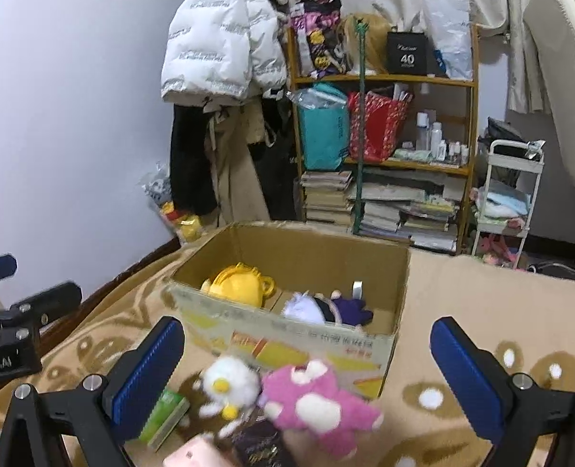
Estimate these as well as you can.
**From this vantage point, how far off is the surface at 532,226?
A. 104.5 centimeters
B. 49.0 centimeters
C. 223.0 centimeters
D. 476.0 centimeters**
A

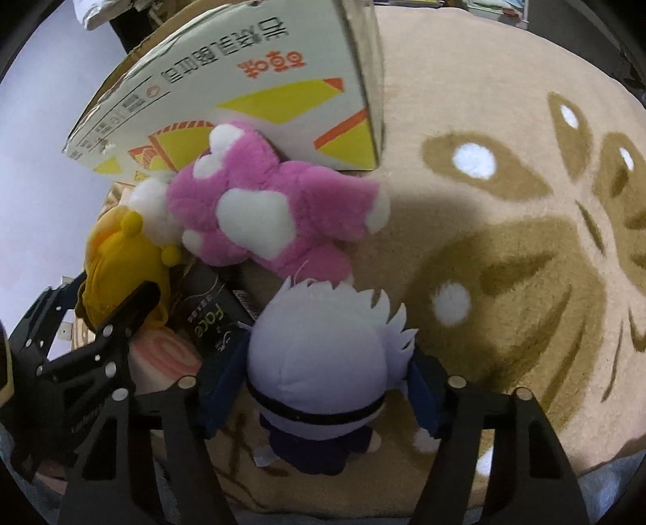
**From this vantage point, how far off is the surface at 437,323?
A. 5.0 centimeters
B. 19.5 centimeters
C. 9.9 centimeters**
C

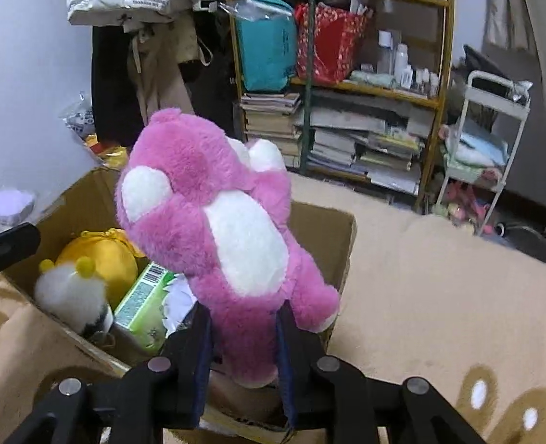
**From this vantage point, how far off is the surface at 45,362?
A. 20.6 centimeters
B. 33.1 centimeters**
A

